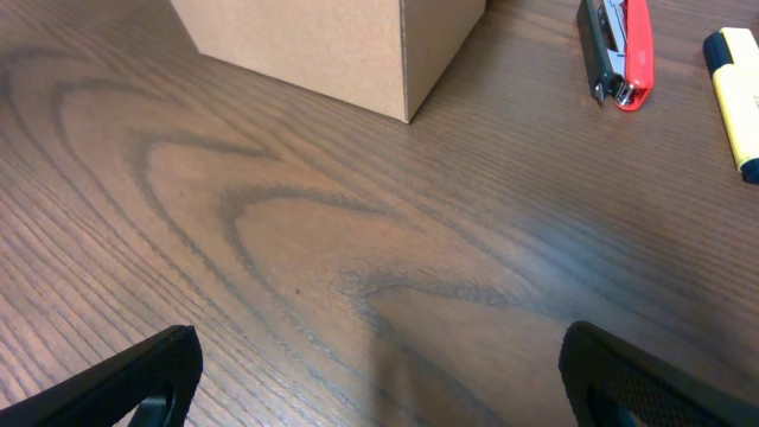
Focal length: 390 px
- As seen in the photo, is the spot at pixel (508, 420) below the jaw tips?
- Yes.
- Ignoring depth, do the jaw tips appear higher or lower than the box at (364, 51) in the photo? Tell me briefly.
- The jaw tips are lower in the photo.
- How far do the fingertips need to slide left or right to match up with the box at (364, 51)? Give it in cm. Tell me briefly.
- From here, 0.7 cm to the left.
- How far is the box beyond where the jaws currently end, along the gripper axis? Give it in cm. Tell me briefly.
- 16.1 cm forward.
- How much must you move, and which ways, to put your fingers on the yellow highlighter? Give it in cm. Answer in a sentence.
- Move the gripper 22.1 cm to the right, 6.3 cm up and 19.0 cm forward.
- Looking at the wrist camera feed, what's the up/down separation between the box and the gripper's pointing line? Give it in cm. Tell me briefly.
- Offset is 6.4 cm up.
